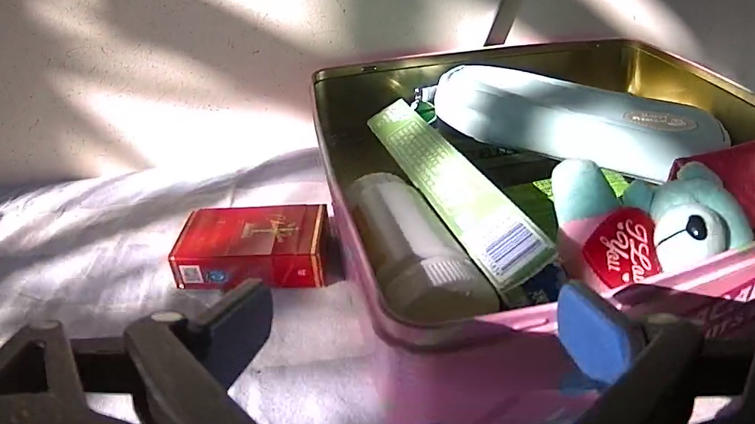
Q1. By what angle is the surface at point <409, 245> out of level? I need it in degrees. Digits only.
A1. 6

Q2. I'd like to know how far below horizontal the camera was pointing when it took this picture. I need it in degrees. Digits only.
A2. 32

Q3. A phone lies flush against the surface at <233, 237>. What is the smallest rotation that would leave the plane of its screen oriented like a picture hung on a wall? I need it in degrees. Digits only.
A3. 89

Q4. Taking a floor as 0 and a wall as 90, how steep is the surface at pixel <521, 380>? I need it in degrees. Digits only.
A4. 89

